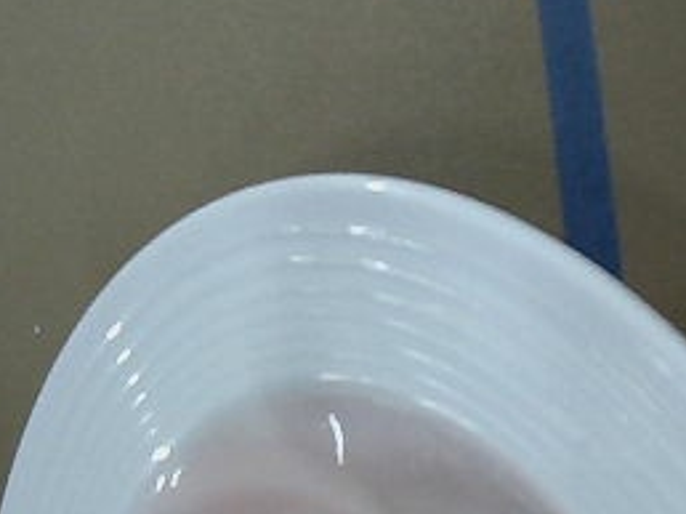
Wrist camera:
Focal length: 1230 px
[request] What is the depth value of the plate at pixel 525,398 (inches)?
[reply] Roughly 6 in
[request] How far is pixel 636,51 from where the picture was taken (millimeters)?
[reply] Roughly 176 mm
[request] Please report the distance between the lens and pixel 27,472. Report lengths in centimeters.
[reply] Roughly 24 cm
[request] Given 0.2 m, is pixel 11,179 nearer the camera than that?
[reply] Nope
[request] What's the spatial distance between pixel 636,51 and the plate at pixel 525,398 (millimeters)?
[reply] Roughly 57 mm
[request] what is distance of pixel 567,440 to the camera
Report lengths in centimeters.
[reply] Roughly 14 cm
